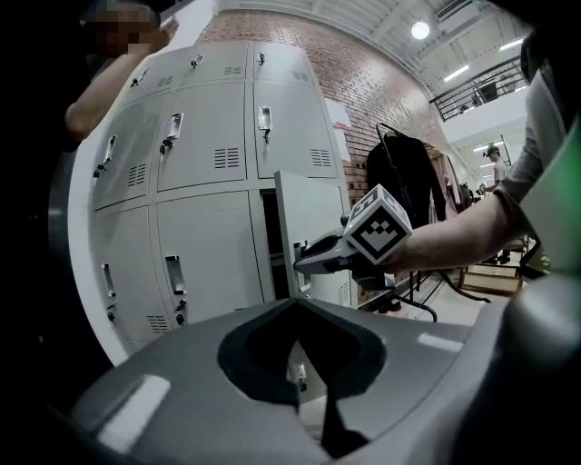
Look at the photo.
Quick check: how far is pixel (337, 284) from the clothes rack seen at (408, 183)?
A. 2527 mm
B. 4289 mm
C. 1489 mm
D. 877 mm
D. 877 mm
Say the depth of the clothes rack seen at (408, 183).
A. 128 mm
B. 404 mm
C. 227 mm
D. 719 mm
D. 719 mm
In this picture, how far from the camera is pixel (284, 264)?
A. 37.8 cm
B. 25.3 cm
A. 37.8 cm
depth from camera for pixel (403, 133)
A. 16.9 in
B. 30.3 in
B. 30.3 in
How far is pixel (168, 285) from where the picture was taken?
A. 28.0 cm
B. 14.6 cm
A. 28.0 cm
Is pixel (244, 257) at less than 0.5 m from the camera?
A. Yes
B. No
A. Yes
